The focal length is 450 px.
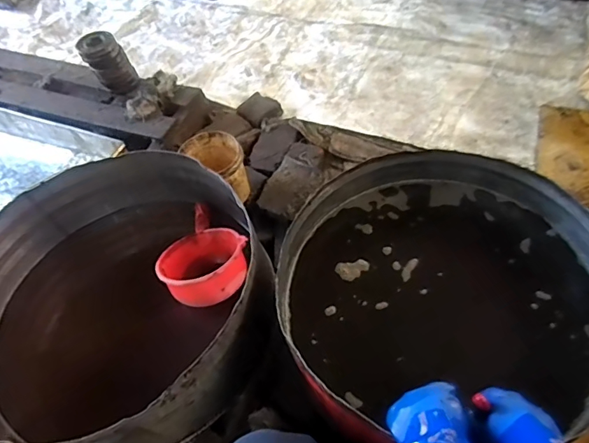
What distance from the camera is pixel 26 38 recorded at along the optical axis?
192.6 centimetres

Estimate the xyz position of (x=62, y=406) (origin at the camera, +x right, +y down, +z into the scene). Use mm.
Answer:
(-530, 428, 1094)

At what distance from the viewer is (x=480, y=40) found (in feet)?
5.122

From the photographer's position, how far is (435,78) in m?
1.554

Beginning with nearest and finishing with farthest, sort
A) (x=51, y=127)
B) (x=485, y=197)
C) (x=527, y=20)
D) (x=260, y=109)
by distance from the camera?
(x=485, y=197)
(x=51, y=127)
(x=260, y=109)
(x=527, y=20)

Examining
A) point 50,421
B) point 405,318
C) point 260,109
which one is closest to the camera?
point 405,318

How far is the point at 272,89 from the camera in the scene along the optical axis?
5.202ft

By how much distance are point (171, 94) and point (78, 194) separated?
1.810 feet

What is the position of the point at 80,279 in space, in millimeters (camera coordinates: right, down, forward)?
(-511, 141, 1142)

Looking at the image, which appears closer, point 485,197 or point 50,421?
point 485,197

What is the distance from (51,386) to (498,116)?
142.3 centimetres

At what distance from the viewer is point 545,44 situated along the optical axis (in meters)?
1.548

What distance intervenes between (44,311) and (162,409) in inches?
22.24

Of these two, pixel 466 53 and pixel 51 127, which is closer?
pixel 51 127

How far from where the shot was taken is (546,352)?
69.0cm

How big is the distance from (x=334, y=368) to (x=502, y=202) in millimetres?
458

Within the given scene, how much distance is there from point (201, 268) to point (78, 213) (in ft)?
1.015

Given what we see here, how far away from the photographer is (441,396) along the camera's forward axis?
57.6 centimetres

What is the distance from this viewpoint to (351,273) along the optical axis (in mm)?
821

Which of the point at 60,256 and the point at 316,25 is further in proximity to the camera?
the point at 316,25

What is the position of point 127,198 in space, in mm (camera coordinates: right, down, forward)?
(-374, -51, 1062)

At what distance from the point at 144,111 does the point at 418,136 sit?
0.840 meters

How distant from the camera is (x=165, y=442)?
2.582 feet
